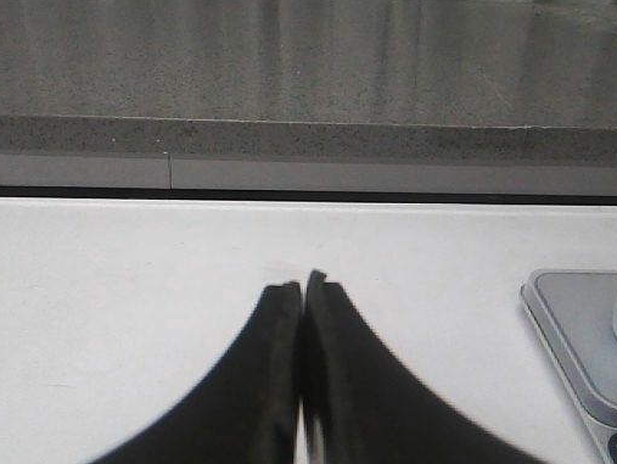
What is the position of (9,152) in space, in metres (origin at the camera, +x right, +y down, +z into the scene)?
(-0.309, -0.082, 0.612)

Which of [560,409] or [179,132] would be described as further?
[179,132]

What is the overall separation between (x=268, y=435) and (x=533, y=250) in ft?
1.868

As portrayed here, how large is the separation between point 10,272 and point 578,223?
22.00 inches

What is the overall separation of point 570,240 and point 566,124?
123 mm

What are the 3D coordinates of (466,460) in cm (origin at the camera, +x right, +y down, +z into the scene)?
(1.6, 2.4, 6.5)

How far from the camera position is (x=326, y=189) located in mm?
660

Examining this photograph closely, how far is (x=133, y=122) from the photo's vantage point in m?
0.597

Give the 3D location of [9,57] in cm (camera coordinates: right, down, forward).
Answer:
(-37.1, -21.5, 72.6)

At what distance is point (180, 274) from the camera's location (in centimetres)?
54.5

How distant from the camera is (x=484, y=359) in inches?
18.77

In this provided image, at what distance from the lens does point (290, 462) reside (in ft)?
0.265

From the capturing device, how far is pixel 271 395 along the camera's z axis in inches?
3.17

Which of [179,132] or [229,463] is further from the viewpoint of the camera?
[179,132]

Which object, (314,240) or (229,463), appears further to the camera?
(314,240)

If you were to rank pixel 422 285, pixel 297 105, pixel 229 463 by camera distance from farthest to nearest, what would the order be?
1. pixel 297 105
2. pixel 422 285
3. pixel 229 463

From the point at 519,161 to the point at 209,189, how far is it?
0.337 metres

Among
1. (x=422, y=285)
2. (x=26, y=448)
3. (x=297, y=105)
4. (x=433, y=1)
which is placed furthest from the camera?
(x=433, y=1)

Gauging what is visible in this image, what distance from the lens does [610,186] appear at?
0.668 metres

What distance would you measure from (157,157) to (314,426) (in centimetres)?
56.6

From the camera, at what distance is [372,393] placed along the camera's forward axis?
80 millimetres

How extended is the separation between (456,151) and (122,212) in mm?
359

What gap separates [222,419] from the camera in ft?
0.242
